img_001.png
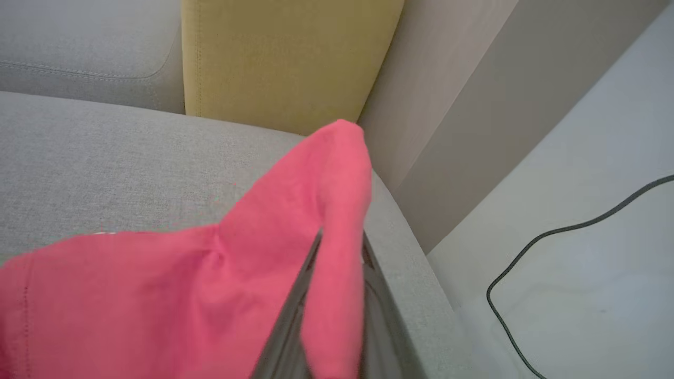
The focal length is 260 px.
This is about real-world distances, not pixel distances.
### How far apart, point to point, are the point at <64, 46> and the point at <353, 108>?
Around 46.9 centimetres.

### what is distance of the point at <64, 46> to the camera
Looks like 37.5 centimetres.

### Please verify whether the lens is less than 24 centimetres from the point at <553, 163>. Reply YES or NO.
NO

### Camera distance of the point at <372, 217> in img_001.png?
It's 32.9 centimetres away.

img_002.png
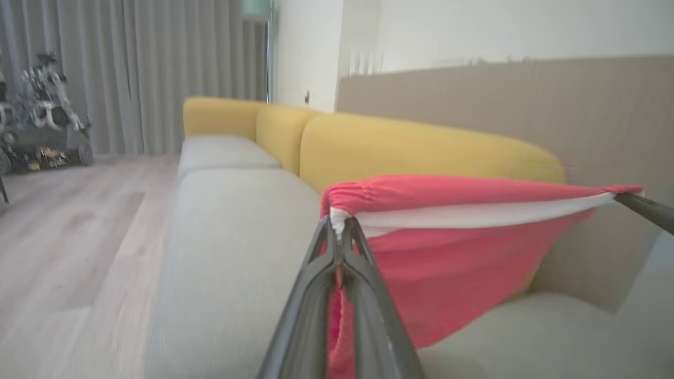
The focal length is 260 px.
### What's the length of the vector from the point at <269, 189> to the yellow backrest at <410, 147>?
They're about 59.9 centimetres apart.

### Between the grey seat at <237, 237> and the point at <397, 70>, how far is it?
Looks like 140.4 centimetres.

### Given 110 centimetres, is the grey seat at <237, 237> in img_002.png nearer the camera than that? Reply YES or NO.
YES

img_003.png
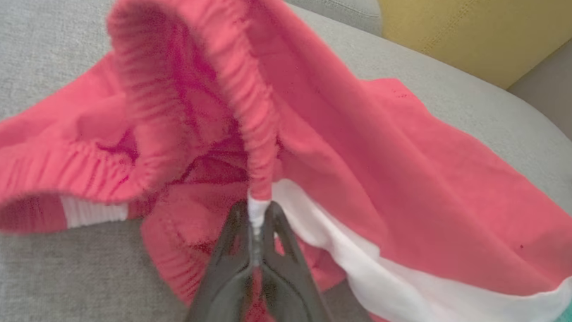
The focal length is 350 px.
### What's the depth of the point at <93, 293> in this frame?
10.6 centimetres, roughly.

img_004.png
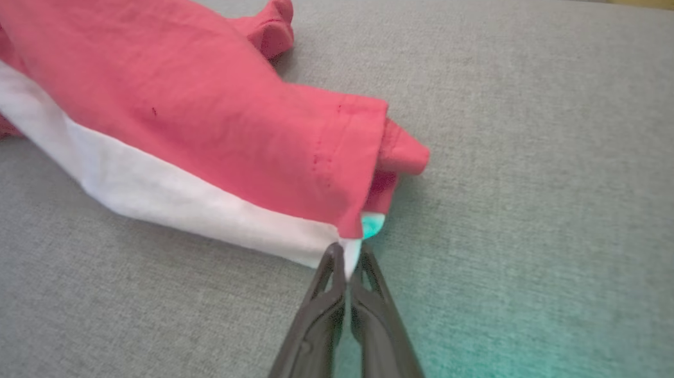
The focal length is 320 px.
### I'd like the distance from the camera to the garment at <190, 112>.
Close to 12.5 centimetres.

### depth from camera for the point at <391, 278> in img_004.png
10.2 centimetres, roughly.

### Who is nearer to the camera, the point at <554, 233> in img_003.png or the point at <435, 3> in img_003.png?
Should be the point at <554, 233> in img_003.png.

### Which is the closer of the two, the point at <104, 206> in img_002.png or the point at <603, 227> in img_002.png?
The point at <603, 227> in img_002.png.

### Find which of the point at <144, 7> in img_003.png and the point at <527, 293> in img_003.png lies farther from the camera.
The point at <527, 293> in img_003.png is further away.

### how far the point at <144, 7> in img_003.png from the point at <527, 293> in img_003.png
It's about 20.9 centimetres.

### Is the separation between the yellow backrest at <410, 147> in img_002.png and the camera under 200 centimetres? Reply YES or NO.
YES

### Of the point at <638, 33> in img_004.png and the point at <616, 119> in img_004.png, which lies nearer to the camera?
I'd say the point at <616, 119> in img_004.png.

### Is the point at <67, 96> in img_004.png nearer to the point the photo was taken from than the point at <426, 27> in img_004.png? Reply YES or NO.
YES

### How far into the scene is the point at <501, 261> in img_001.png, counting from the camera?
Approximately 51.3 centimetres.

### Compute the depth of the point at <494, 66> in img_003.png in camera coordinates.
Around 68.9 centimetres.

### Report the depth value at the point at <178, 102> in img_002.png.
Estimated at 294.0 centimetres.

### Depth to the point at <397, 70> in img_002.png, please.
Approximately 155.3 centimetres.

